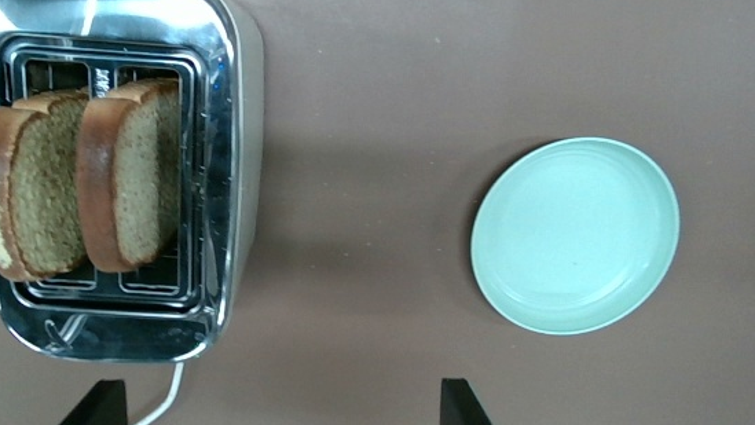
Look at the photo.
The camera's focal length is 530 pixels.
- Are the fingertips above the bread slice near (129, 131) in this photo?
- no
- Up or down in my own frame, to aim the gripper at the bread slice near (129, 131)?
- up
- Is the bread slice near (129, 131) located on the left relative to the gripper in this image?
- yes
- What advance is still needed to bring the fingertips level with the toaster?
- approx. 136 mm
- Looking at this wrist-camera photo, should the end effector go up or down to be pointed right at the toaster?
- up
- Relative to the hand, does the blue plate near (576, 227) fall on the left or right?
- right
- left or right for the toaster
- left
